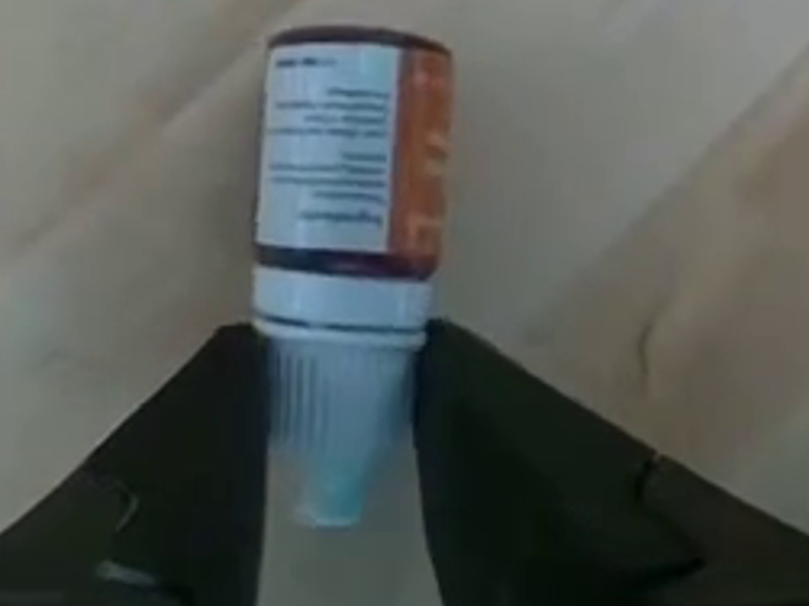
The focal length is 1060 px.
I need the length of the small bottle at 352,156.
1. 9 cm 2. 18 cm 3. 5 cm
3
